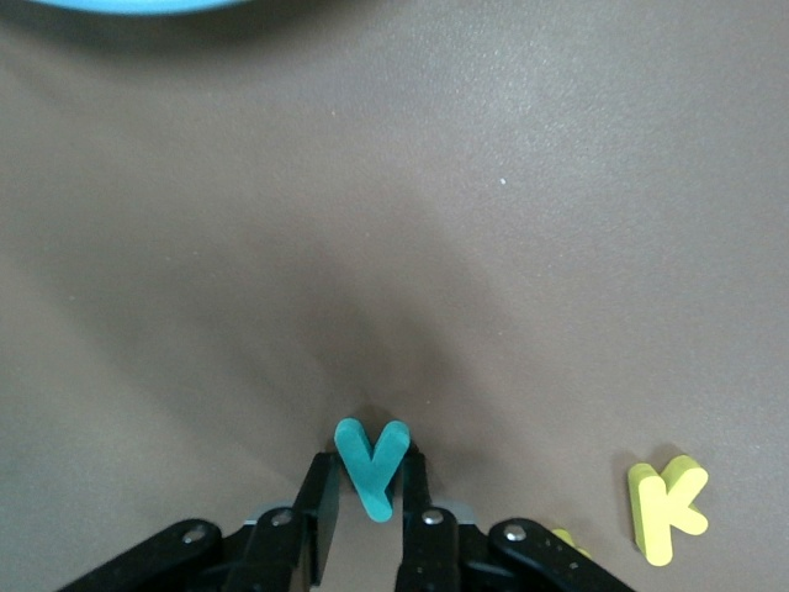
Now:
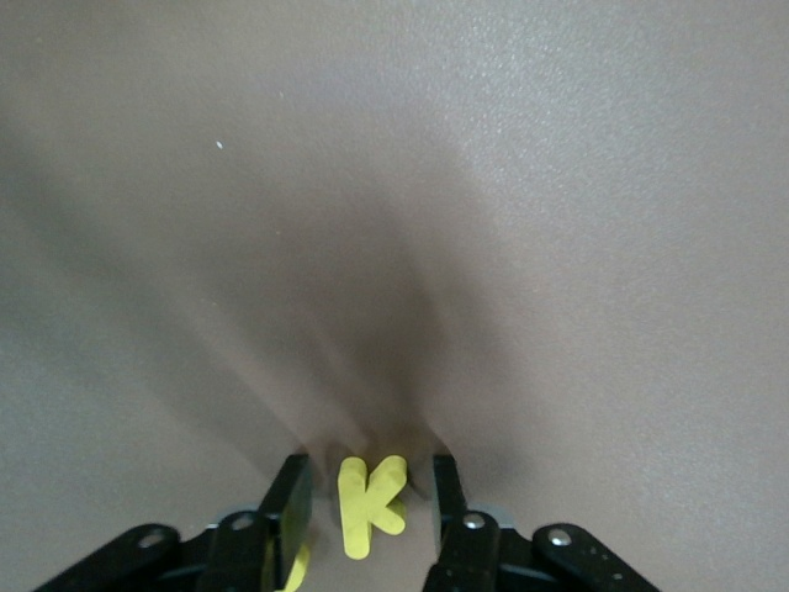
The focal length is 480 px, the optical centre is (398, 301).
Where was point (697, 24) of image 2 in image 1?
out of view
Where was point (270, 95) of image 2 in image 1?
[552, 124]
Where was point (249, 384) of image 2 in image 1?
[537, 405]
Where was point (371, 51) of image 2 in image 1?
[647, 68]
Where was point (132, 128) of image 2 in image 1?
[420, 176]
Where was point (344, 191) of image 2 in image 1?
[626, 204]
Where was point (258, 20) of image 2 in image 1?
[539, 57]
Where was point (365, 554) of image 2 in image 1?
[670, 560]
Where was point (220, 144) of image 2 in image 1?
[504, 178]
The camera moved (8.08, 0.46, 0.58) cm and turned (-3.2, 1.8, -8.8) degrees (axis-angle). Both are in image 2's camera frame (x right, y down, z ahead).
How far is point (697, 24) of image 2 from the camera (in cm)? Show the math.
In image 1: out of view, so can't triangulate
Estimated depth ≈ 11.9 cm
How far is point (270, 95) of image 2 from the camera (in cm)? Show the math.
In image 1: (552, 124)
Lens distortion: small
Corrected for the turn = (552, 124) rotated by (3.2, -1.8, 8.8) degrees = (566, 120)
Parallax in x = 566 − 270 = 296 px
Pixels from centre = 566 − 398 = 168 px
Depth = (focal length × move right − pixels from centre × move ahead) ÷ parallax = (480 × 8.08 − 168 × 0.58) ÷ 296 = (3878.4 − 97.44) ÷ 296 = 3780.96 ÷ 296 = 12.8 cm
